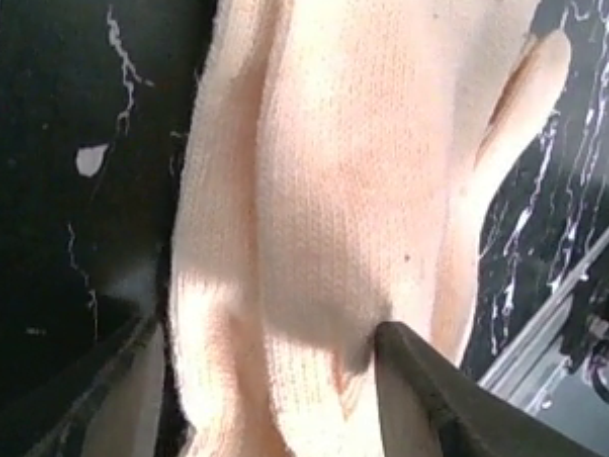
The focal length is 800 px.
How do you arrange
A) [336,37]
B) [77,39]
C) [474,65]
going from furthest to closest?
[474,65] → [336,37] → [77,39]

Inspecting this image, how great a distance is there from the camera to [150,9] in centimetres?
12.2

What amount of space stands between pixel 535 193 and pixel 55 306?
224 millimetres

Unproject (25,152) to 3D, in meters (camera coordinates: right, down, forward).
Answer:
(-0.040, -0.011, 0.113)

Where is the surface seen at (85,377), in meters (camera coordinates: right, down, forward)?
(-0.030, 0.021, 0.108)

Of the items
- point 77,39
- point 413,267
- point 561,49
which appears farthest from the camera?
point 561,49

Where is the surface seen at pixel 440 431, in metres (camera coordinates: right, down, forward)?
(0.016, 0.024, 0.093)

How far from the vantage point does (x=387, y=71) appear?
0.14 m

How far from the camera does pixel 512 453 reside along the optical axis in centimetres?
8.4

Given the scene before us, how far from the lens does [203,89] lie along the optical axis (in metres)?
0.14

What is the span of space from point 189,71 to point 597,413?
58.9 centimetres

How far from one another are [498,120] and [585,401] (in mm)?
420

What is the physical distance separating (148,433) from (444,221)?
0.07m

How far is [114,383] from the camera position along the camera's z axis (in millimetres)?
108

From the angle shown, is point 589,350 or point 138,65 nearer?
point 138,65

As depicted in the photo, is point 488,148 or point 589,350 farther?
point 589,350

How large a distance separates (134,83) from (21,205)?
26 mm

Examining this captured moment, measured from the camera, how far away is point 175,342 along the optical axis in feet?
0.50

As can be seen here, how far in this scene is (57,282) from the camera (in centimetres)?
12.7

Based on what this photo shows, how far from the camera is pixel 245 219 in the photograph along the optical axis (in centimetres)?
14.2

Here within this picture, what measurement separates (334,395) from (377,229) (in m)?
0.04

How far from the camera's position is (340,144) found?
0.14 metres

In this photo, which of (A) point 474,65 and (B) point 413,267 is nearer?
(B) point 413,267
